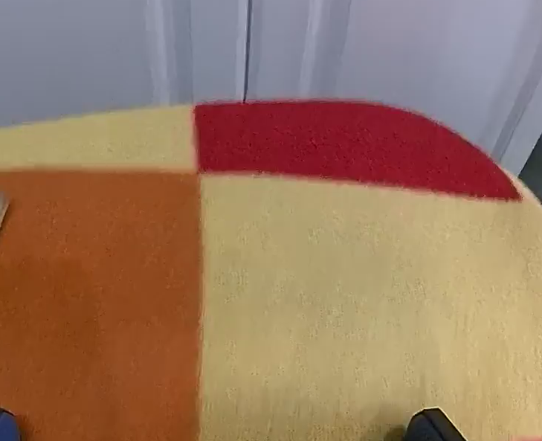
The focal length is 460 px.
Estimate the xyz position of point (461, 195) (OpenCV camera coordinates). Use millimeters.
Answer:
(72, -11, 163)

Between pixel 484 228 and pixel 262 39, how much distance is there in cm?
36.4

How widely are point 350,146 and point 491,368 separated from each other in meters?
0.099

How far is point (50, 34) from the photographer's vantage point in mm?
405

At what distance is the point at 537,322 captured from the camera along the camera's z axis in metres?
0.126

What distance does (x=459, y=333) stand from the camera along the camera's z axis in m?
0.123

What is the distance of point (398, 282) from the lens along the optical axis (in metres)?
0.135

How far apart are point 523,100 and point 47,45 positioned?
576 millimetres

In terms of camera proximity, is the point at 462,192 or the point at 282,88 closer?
the point at 462,192

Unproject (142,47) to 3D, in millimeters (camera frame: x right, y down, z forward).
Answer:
(-126, -183, 439)

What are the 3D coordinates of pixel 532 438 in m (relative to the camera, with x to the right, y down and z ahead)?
(0.074, 0.055, 0.100)

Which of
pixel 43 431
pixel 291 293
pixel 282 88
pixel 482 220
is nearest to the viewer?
pixel 43 431

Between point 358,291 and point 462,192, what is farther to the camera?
point 462,192

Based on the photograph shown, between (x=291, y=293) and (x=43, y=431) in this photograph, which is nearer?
(x=43, y=431)

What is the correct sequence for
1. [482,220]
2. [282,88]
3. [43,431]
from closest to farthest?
[43,431]
[482,220]
[282,88]

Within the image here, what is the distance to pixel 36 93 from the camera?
1.480 ft

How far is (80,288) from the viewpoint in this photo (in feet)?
0.422

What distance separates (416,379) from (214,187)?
0.092 m

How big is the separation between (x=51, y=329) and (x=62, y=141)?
9.3cm

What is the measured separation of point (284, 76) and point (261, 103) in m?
0.311

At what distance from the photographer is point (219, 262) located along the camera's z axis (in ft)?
0.450

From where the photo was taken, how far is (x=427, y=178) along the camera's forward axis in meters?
0.169

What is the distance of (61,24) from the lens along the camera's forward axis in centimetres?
40.0
